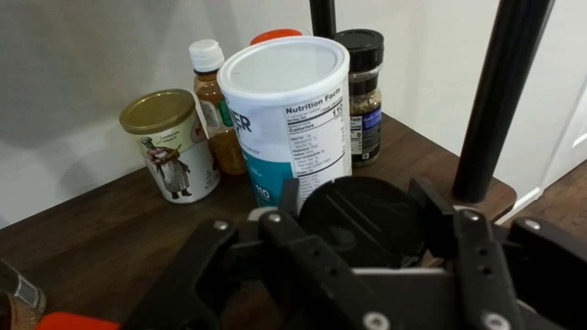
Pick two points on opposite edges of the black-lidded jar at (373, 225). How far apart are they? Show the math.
Physical size ≈ 5.4 cm
Opposite edges: (321, 185), (419, 261)
Apparent size = sqrt((419 - 321)^2 + (261 - 185)^2) = 124 px
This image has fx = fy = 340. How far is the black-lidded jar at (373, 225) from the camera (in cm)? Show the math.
Depth = focal length * physical size / apparent size = 340 * 5.4 / 124 = 14.8 cm
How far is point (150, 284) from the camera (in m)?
0.29
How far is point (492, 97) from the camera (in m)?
0.24
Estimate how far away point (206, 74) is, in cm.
31.1
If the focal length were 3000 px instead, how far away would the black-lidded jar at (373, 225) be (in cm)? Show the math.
Depth = focal length * physical size / apparent size = 3000 * 5.4 / 124 = 130.6 cm
